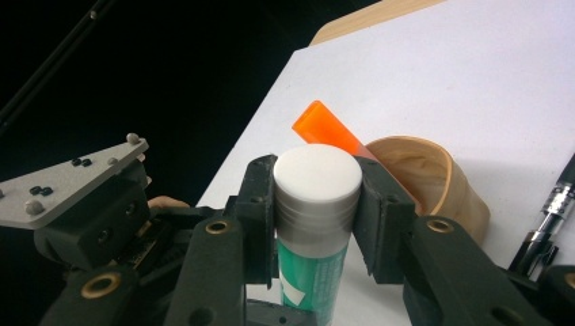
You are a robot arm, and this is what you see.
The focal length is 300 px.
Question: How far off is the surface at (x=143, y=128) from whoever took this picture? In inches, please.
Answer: 44.3 in

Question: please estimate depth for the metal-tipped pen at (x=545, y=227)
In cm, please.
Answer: 16.8 cm

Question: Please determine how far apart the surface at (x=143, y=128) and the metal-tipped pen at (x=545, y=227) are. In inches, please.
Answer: 47.2 in

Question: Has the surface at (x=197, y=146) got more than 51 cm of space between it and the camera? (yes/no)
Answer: yes

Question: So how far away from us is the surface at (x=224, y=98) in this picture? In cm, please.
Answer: 134.2 cm

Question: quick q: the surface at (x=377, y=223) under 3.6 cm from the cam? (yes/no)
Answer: no

